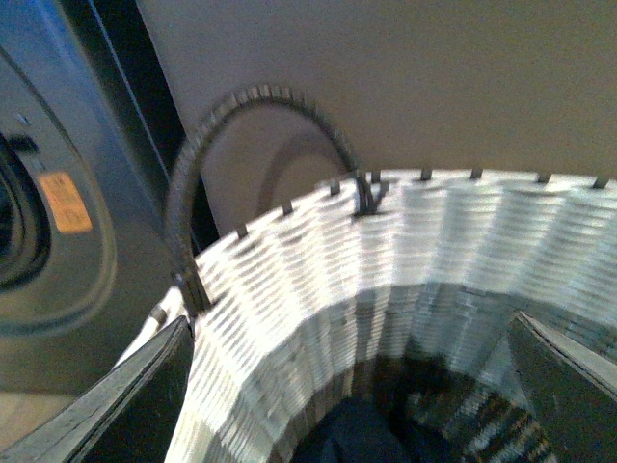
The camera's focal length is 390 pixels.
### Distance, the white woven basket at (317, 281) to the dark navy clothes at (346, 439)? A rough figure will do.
around 20 centimeters

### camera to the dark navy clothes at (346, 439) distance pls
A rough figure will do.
around 40 centimeters

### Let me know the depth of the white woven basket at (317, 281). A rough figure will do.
around 30 centimeters

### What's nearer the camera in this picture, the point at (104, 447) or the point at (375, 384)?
the point at (104, 447)

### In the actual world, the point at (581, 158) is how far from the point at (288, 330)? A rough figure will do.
around 25 centimeters

